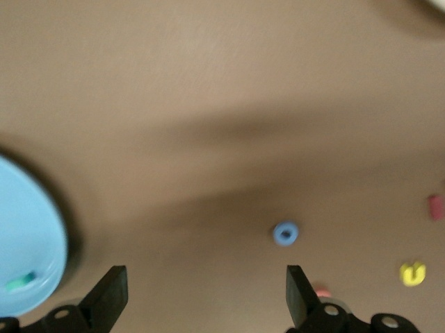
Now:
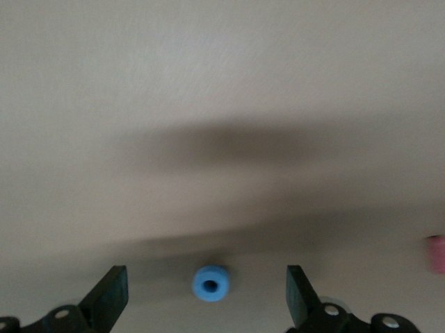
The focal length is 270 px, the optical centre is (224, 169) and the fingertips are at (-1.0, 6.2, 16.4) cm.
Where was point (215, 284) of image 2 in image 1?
[288, 233]
